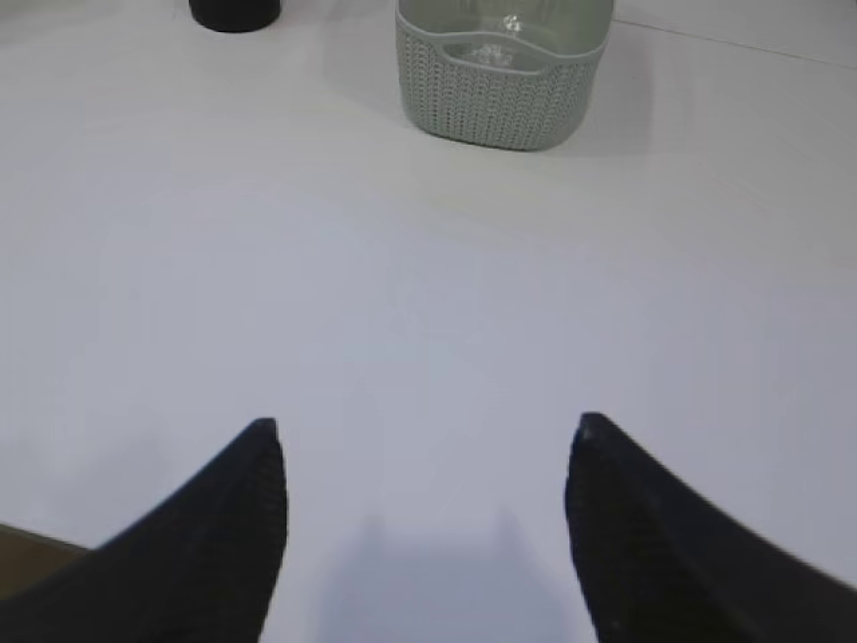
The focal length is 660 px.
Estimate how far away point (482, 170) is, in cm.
49.0
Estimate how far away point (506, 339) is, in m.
0.40
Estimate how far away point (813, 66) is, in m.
0.61
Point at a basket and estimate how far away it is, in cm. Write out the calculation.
Position in the image: (502, 86)
Opposite edges: (399, 75), (595, 75)
Size in pixels = 595 - 399 = 196 px
True size ≈ 13.9 cm
Depth = focal length × true size / size in pixels = 660 × 13.9 / 196 = 46.8 cm
